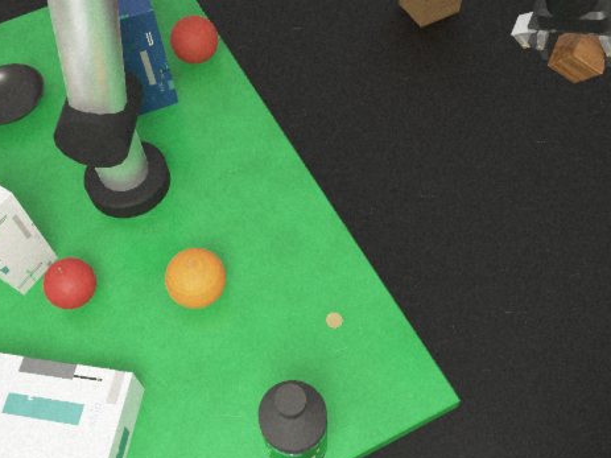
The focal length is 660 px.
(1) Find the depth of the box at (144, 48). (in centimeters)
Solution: Somewhere near 91.7 cm.
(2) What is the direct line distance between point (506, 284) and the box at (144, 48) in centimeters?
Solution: Just about 111.5 cm.
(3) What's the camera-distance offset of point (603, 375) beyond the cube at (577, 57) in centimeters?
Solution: Point (603, 375) is 87.8 cm farther back.
